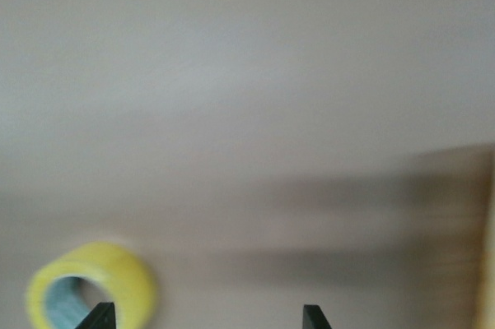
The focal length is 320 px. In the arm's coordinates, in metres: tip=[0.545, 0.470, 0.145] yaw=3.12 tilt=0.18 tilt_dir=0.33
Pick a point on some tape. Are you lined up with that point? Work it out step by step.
Tape: pixel (56, 308)
Where the gripper would land: (247, 230)
Gap right in the image ≈ -0.187 m
Gap up in the image ≈ -0.077 m
Image right, in the arm's axes = (cos(yaw), sin(yaw)) = (cos(3.12), sin(3.12)) = (-1.000, 0.022)
Image up, in the arm's axes = (-sin(yaw), cos(yaw)) = (-0.022, -1.000)
Move = gap right * image right + gap up * image up = -0.187 * (-1.000, 0.022) + (-0.077) * (-0.022, -1.000) = (0.189, 0.073) m
Goal = tip + move = (0.545, 0.470) + (0.189, 0.073) = (0.734, 0.543) m
Distance to move = sqrt(0.189^2 + 0.073^2) = 0.203 m
Lined up (within 0.02 m)? 0.203 >= 0.02, so no
